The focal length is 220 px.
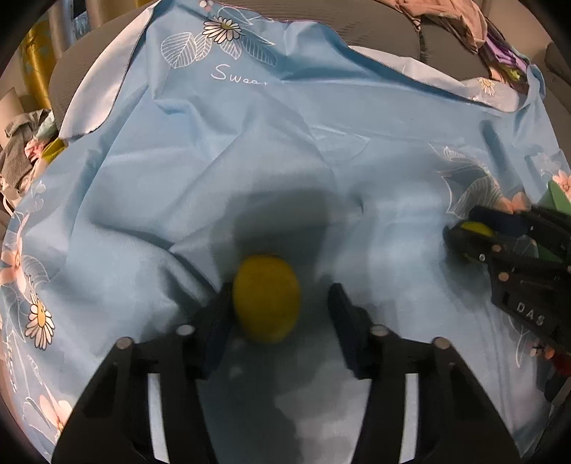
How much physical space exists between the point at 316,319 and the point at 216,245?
0.07m

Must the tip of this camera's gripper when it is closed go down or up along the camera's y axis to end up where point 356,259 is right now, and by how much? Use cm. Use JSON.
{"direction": "up", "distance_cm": 1.9}

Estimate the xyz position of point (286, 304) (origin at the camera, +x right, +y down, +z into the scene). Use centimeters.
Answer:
(0.0, 3.2, 9.4)

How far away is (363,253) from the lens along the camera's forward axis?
13.2 cm

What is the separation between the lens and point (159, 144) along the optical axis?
0.18 m

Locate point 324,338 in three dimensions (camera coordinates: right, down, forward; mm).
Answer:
(22, 59, 113)

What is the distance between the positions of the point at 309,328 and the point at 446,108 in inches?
17.49

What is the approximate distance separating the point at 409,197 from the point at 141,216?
0.627 ft

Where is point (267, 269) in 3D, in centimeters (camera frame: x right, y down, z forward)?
(-0.9, 1.6, 9.9)

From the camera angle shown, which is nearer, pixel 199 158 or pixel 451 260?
pixel 451 260

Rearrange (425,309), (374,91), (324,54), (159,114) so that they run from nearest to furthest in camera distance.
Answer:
(425,309) → (159,114) → (324,54) → (374,91)

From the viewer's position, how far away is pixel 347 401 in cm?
9.3

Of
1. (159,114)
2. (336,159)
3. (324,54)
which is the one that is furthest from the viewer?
(324,54)

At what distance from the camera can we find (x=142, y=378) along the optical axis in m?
0.05

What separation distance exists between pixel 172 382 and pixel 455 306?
17.6 cm

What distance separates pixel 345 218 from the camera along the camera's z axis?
0.12 m

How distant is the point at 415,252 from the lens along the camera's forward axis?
5.36 inches

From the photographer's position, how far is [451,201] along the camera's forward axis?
0.433ft

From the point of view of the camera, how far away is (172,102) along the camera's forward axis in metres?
0.20

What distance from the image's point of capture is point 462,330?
11.0 centimetres

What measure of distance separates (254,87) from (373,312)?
29.1cm

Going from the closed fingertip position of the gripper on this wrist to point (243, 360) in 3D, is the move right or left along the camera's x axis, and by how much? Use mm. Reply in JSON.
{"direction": "left", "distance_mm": 23}

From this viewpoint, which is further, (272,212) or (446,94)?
(446,94)

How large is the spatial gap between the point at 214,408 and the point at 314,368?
0.06 meters

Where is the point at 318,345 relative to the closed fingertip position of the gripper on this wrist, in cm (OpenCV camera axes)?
(1.8, 2.8, -2.0)

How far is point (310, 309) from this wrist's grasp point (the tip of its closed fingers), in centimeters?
2.0

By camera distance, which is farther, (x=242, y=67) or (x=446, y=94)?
(x=446, y=94)
